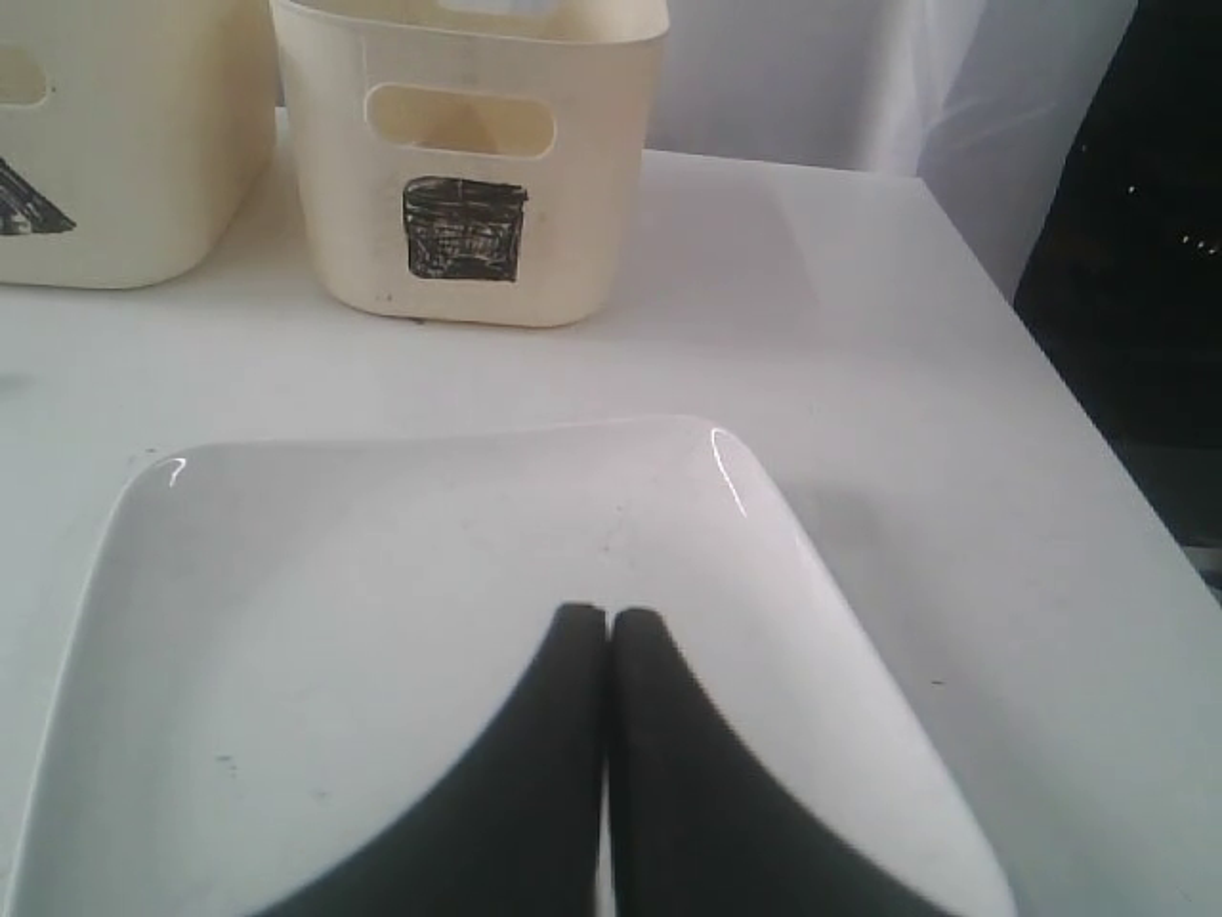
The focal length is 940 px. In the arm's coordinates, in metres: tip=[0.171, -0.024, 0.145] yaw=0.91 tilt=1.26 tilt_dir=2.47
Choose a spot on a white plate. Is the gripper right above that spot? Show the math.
White plate: at (312, 619)
Going straight down, the gripper lands: below the picture
Error right in the picture ≈ -0.092 m
Error up in the picture ≈ 0.144 m
Picture right, in the arm's axes = (cos(yaw), sin(yaw)) = (cos(0.91), sin(0.91)) = (0.614, 0.790)
Picture up, in the arm's axes = (-sin(yaw), cos(yaw)) = (-0.790, 0.614)
Move = error right × picture right + error up × picture up = -0.092 × (0.614, 0.790) + 0.144 × (-0.790, 0.614) = (-0.170, 0.016) m
Goal = tip + move = (0.171, -0.024) + (-0.170, 0.016) = (0.001, -0.008) m
Length of the move = √((-0.170)² + 0.016²) = 0.171 m
Lined up (within 0.02 m)? 0.171 ≥ 0.02, so no
